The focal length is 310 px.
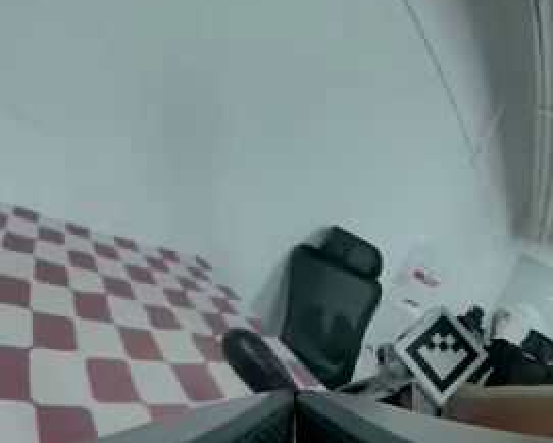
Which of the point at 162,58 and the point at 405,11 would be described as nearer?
the point at 162,58

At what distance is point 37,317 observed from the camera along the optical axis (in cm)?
38.3

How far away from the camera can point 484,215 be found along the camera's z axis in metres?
2.787

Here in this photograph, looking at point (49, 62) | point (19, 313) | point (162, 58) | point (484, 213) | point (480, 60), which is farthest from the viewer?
point (484, 213)

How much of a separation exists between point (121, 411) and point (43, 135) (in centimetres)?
66.5

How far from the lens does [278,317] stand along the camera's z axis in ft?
4.720

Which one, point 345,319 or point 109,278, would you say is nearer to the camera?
point 109,278

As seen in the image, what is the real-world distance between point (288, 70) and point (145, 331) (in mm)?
901

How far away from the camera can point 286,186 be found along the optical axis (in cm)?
118.2

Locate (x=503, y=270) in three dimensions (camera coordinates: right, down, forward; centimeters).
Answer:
(363.0, 76.3, 419.5)

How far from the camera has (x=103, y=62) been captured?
670 millimetres

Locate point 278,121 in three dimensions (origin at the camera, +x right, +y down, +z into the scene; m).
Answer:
(0.005, -0.349, 1.048)

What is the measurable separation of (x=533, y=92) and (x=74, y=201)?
3.911m

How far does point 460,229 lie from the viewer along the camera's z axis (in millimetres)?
2489

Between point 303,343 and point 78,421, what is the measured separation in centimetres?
72.9

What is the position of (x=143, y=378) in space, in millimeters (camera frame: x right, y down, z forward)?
(-193, 224, 396)

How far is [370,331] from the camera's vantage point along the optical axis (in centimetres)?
200.1

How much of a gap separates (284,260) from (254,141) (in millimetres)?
542

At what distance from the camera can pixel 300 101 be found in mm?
1070

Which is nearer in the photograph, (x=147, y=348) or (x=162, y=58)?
(x=147, y=348)

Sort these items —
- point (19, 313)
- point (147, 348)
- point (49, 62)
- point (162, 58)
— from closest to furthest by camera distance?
point (19, 313) → point (147, 348) → point (49, 62) → point (162, 58)

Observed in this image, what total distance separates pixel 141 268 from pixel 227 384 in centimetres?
39.9

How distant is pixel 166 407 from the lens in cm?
36.5
